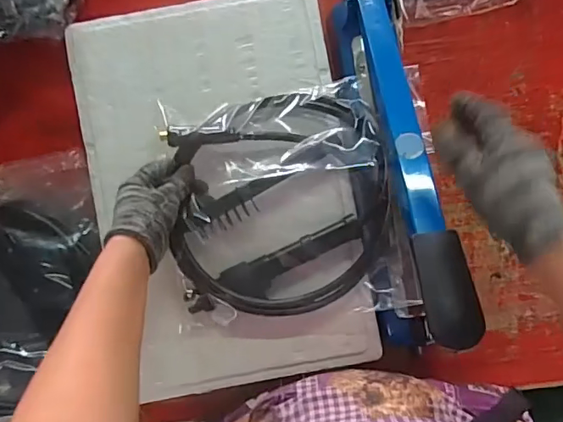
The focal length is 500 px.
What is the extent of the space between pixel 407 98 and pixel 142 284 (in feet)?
0.941

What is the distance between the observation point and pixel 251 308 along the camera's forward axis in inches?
20.75

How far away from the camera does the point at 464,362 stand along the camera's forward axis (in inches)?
23.81

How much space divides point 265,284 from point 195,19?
0.300 meters

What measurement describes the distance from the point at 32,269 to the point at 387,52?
443 mm

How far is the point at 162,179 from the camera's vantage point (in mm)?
514

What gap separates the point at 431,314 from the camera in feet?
1.218

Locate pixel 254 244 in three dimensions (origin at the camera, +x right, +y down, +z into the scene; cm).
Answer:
(-2.8, 3.5, 52.5)

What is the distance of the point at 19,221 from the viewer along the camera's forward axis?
1.854 feet

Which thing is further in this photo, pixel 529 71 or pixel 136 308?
pixel 529 71

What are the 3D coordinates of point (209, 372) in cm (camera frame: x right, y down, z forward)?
(-7.9, 17.6, 54.7)

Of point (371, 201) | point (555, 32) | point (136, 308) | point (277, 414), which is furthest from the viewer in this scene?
point (555, 32)

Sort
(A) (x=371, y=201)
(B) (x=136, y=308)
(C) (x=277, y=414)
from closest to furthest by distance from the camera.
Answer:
(B) (x=136, y=308), (C) (x=277, y=414), (A) (x=371, y=201)

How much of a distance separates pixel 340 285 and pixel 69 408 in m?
0.286

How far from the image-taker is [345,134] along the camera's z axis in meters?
0.523

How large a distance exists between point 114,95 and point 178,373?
1.020ft

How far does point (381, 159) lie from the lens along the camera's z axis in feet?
1.671

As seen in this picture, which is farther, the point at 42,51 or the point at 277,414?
the point at 42,51

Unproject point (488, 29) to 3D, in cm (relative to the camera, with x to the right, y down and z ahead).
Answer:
(25.5, -22.4, 60.3)

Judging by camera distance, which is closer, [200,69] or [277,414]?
[277,414]

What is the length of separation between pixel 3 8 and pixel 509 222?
56.3cm

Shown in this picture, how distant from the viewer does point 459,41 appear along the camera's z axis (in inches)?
23.85

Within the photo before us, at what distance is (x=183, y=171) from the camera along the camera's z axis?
1.708 ft
